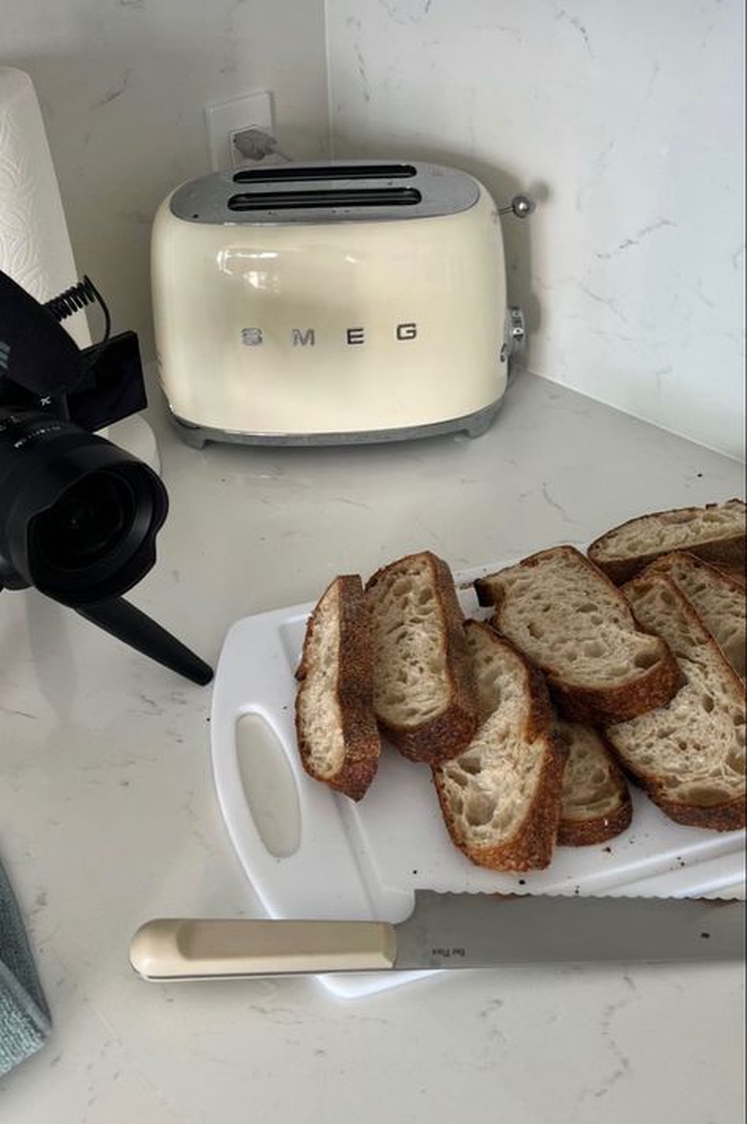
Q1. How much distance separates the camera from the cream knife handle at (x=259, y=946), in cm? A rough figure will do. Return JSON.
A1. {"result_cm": 83}

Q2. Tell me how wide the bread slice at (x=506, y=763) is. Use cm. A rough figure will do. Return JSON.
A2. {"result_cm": 7}

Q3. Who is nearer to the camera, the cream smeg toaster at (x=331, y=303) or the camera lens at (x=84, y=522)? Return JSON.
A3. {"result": "camera lens"}

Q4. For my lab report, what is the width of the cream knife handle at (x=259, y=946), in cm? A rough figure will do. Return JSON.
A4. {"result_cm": 3}

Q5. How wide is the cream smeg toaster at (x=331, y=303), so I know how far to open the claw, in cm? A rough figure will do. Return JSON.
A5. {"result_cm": 27}

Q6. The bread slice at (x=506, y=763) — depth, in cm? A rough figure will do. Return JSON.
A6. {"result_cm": 91}

